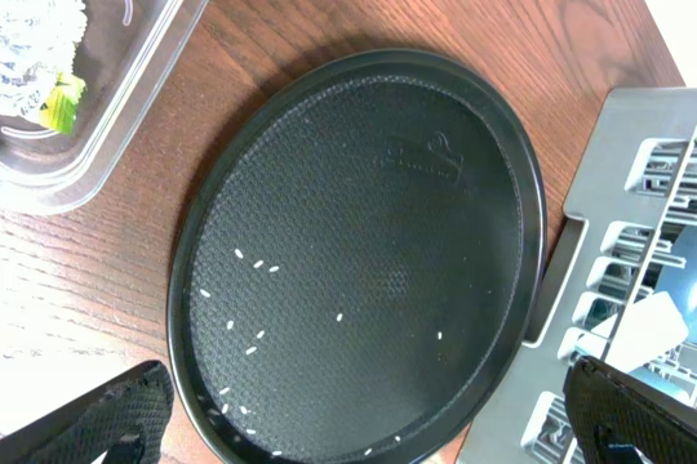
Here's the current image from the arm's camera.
How long is a straight line from the fingertips to the foil located at 12,47? A rough figure will do. Spell it out.
Twenty-one centimetres

